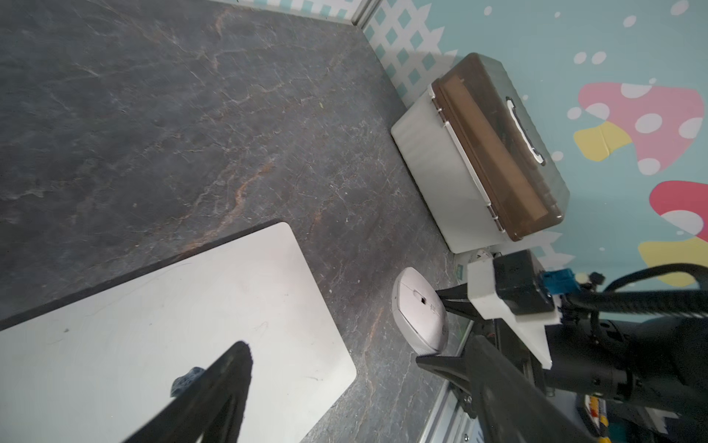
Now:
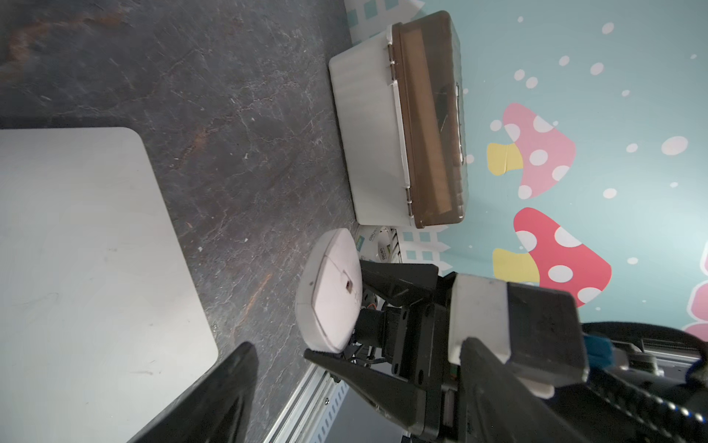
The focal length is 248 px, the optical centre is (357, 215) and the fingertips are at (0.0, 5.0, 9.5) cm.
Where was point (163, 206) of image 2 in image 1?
[306, 264]
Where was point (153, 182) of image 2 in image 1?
[299, 251]
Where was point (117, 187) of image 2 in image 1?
[283, 256]
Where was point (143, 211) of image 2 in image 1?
[297, 270]
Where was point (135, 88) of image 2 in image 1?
[282, 198]
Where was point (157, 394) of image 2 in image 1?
[323, 396]
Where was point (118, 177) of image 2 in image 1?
[283, 251]
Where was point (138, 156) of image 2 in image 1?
[289, 237]
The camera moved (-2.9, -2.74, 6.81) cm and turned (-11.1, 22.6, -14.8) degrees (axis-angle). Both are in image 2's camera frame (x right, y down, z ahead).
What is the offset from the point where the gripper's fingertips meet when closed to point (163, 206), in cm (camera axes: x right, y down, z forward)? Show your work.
In image 1: (306, 264)
Lens distortion: small
Without the rotation = (306, 264) rotated by (11.1, -22.6, 14.8) degrees = (184, 188)
Shift in x = 184 - 163 = 21 px
Pixels from centre = 184 - 357 = -173 px
Depth = (focal length * move right - pixels from centre * move ahead) / shift = (248 * (-2.9) - (-173) * 6.81) / 21 = (-719.2 - (-1178.13)) / 21 = 458.93 / 21 = 21.9 cm
Right of the camera = (x - centre x) * depth / focal length = (163 - 357) * 21.9 / 248 = -17.1 cm
Down from the camera = (y - centre y) * depth / focal length = (206 - 215) * 21.9 / 248 = -0.8 cm
Offset = (right, down, depth) - fingertips = (-17.1, -0.8, 21.9) - (0.0, 5.0, 9.5) = (-17.1, -5.8, 12.4) cm
Between the fingers? no
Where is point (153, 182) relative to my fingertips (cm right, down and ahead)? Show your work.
In image 1: (299, 251)
Lens distortion: small
Without the rotation = (299, 251) rotated by (11.1, -22.6, 14.8) degrees = (177, 171)
Shift in x = 177 - 153 = 24 px
Pixels from centre = 177 - 357 = -180 px
Depth = (focal length * move right - pixels from centre * move ahead) / shift = (248 * (-2.9) - (-180) * 6.81) / 24 = (-719.2 - (-1225.8)) / 24 = 506.6 / 24 = 21.1 cm
Right of the camera ≈ -17.4 cm
Down from the camera ≈ -2.6 cm
Offset = (right, down, depth) - fingertips = (-17.4, -2.6, 21.1) - (0.0, 5.0, 9.5) = (-17.4, -7.6, 11.6) cm
Between the fingers? no
